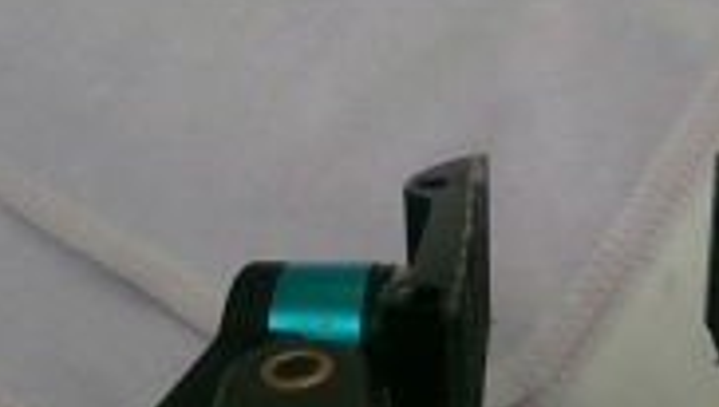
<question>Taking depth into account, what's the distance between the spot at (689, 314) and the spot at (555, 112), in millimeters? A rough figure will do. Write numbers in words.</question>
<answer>Fifty-two millimetres.</answer>
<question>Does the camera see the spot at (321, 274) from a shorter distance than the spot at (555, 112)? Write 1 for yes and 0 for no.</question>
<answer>1</answer>
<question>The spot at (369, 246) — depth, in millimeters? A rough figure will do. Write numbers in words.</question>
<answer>One hundred sixty-three millimetres.</answer>
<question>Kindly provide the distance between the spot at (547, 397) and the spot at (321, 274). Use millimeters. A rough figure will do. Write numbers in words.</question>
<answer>Sixty-eight millimetres.</answer>
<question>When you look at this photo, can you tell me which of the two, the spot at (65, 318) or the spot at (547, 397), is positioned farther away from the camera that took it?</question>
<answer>The spot at (65, 318).</answer>
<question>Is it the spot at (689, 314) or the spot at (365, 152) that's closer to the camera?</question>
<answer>The spot at (689, 314).</answer>
